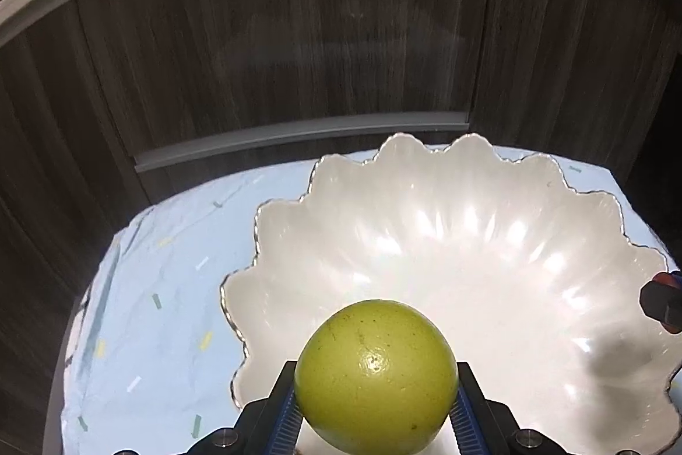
true width of the large green round fruit (m) ... 0.042
sensor-to-large green round fruit distance (m) ... 0.083
the white scalloped bowl range from camera (m) ... 0.276
the light blue speckled cloth @ (146, 303) distance from the large green round fruit @ (375, 379) (m) ... 0.246
viewer distance to the light blue speckled cloth (m) ... 0.245
